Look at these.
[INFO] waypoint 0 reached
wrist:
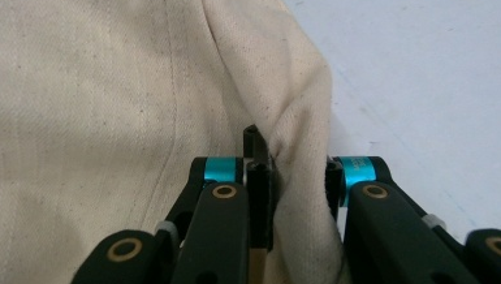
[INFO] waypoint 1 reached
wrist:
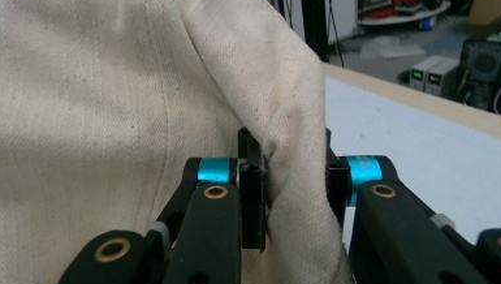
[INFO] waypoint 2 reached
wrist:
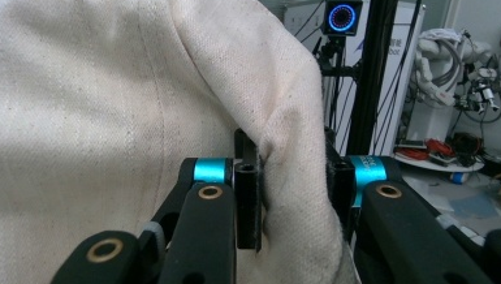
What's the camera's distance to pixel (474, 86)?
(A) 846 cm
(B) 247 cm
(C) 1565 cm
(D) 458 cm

(B) 247 cm

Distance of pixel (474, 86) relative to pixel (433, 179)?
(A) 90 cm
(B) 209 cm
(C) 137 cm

(A) 90 cm

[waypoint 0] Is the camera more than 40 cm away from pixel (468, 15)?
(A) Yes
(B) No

(B) No

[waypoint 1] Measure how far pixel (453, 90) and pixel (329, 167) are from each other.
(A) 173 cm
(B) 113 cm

(A) 173 cm

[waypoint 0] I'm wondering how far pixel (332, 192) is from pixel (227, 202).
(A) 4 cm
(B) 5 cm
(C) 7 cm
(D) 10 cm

(A) 4 cm

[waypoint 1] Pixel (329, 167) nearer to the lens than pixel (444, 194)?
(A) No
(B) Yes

(B) Yes

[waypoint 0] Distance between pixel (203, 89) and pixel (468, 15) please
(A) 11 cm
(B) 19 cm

(B) 19 cm

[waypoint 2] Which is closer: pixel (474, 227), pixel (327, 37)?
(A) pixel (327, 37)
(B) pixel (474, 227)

(A) pixel (327, 37)

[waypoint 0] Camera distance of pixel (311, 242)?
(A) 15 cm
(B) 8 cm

(B) 8 cm

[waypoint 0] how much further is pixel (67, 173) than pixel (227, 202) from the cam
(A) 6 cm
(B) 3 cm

(A) 6 cm

